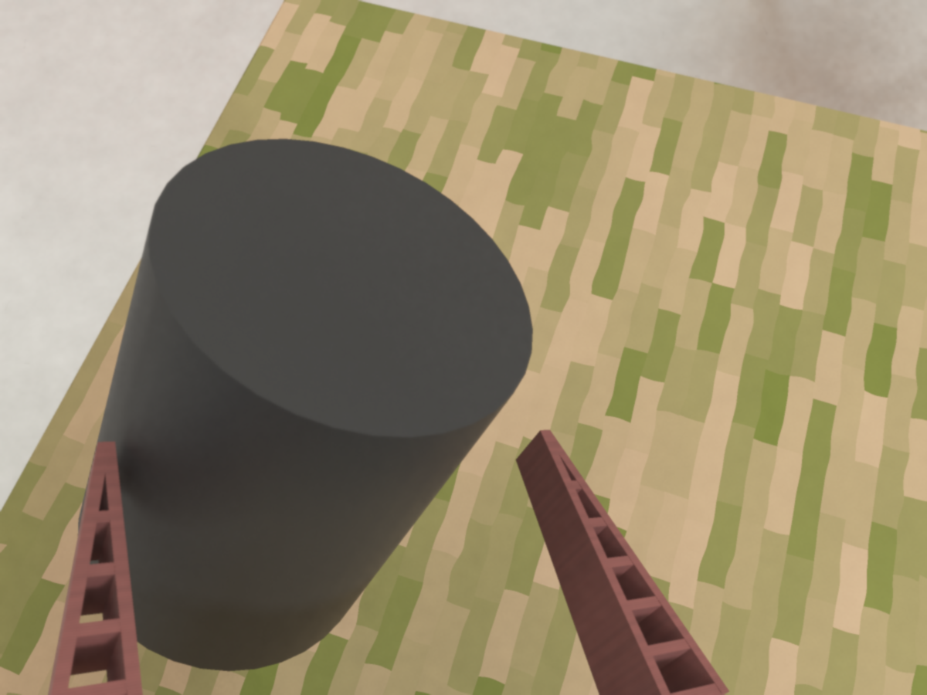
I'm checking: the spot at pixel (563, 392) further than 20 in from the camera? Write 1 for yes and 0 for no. 0
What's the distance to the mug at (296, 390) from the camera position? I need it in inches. The z-distance from the camera to the mug at (296, 390) is 5.8 in.
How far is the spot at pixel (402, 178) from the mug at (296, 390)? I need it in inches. The spot at pixel (402, 178) and the mug at (296, 390) are 2.7 in apart.
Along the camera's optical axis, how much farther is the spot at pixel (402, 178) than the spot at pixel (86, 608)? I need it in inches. From the camera, the spot at pixel (402, 178) is more distant than the spot at pixel (86, 608) by 1.2 in.
